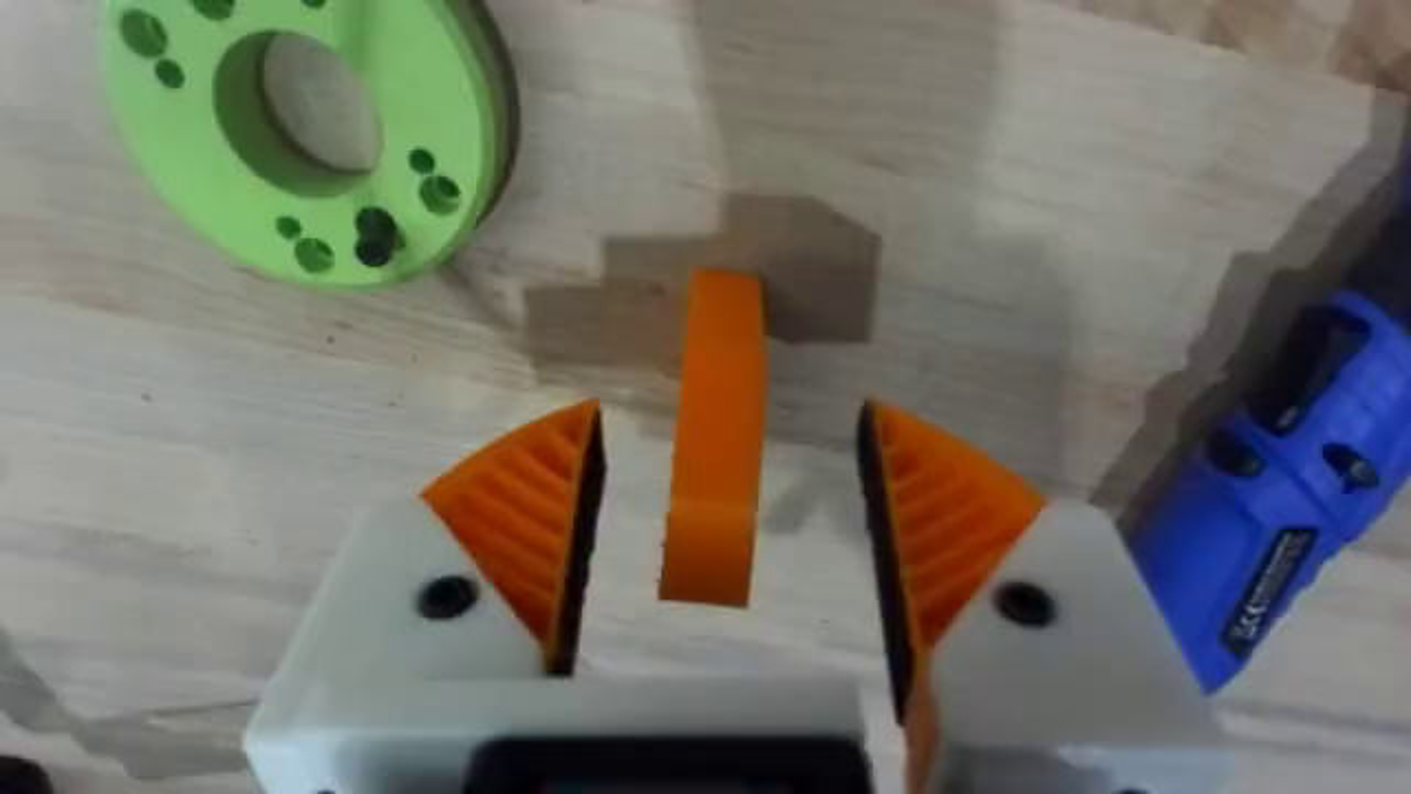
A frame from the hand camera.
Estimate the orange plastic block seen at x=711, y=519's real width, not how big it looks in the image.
1.9 cm.
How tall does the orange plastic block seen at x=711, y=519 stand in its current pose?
8.7 cm.
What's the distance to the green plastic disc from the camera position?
18.5 cm.
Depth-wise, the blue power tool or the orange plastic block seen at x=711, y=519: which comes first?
The orange plastic block.
